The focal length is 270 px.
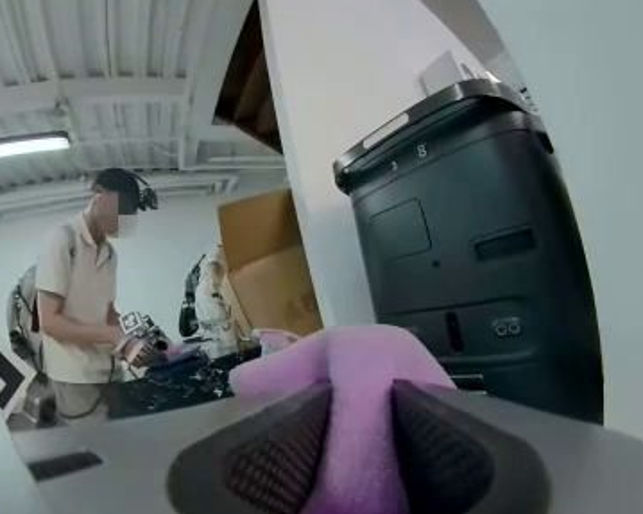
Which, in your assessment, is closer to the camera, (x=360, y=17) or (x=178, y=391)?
(x=178, y=391)

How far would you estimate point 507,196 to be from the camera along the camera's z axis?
421 millimetres

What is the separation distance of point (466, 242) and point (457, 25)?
4265 mm

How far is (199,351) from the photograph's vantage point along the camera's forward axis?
96.2 centimetres

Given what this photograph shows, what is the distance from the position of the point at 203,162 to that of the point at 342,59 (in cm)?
232.8

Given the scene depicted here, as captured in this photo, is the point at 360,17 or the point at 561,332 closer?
the point at 561,332

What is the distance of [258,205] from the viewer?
0.947m

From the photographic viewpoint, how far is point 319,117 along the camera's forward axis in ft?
3.346

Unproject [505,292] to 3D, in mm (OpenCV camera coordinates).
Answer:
(344, 71, 436)

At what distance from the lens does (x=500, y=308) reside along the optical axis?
44.5 cm

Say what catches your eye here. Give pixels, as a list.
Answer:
- cloth (341, 509)

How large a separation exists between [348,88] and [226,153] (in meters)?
2.312

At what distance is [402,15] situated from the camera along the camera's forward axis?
5.541ft

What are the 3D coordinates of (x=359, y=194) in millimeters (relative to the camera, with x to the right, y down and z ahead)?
(100, -170, 713)

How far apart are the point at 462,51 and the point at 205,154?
3114mm

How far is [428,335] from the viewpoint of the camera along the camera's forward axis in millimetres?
573

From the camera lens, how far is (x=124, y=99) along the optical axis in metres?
1.777

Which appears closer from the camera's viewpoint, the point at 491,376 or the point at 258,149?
the point at 491,376
